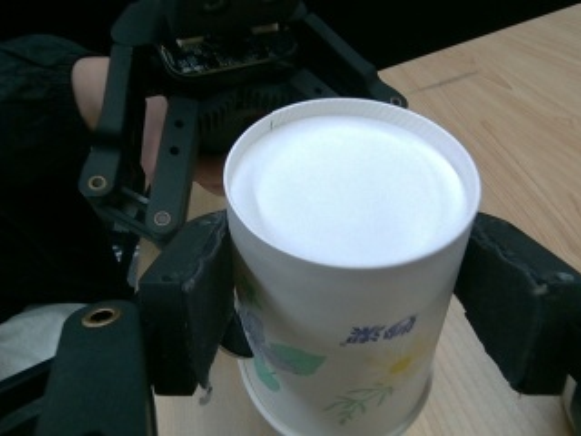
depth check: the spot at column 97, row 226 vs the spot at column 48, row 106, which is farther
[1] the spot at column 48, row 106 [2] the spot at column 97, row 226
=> 2
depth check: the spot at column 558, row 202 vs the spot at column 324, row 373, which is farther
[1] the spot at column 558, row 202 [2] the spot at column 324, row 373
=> 1
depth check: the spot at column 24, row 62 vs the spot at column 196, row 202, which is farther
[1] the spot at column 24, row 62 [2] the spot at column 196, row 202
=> 2
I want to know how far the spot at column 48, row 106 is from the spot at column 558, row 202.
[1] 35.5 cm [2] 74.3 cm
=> 1
